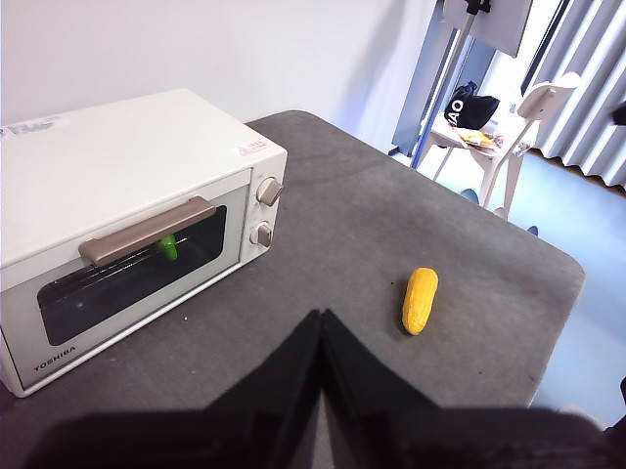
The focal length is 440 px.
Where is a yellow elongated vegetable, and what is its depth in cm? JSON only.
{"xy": [421, 300], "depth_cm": 65.8}
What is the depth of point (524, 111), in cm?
185.2
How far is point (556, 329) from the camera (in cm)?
72.7
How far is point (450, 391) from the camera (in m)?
0.591
